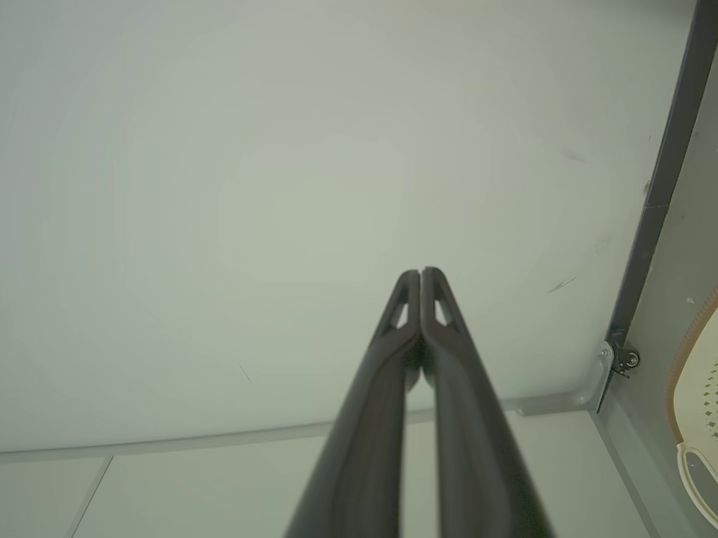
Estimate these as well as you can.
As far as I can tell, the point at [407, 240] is 57.7 cm from the camera.
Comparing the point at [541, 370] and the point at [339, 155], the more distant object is the point at [541, 370].
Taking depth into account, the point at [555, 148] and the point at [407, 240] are 25.5 cm apart.
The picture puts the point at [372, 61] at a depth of 50.2 cm.
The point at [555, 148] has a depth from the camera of 52.8 cm.
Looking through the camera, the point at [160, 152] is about 51.7 cm away.
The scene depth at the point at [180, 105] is 50.3 cm.
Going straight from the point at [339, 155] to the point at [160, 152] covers 22.8 cm.
